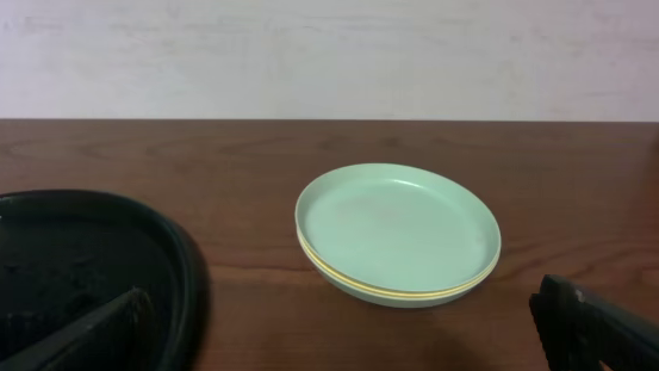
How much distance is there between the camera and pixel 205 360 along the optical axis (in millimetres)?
266

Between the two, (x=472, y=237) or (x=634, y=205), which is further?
(x=634, y=205)

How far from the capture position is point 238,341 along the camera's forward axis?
279mm

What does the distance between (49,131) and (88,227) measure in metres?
0.289

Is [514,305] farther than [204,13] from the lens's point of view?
No

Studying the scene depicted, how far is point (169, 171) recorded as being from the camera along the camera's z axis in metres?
0.477

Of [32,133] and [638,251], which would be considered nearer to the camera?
[638,251]

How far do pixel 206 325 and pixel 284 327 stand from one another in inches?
2.26

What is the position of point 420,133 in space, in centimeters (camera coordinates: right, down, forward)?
(13.7, -8.0, 58.2)

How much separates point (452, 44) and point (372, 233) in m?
0.347

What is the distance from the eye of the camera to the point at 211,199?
0.428 m

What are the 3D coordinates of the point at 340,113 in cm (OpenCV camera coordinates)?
(1.7, -11.4, 61.3)

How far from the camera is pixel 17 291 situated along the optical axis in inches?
12.28

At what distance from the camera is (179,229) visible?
1.256 ft

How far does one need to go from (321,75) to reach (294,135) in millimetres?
100

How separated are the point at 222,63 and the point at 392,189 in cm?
32.5

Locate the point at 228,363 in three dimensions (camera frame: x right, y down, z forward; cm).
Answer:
(-6.8, 12.0, 26.4)

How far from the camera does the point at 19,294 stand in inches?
12.19

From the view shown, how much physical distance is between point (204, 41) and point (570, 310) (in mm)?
571

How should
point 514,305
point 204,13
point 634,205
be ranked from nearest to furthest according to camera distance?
point 514,305
point 634,205
point 204,13

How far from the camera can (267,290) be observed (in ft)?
1.045

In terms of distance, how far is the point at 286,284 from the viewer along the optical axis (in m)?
0.325

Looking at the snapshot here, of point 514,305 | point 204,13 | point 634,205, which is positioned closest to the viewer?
point 514,305
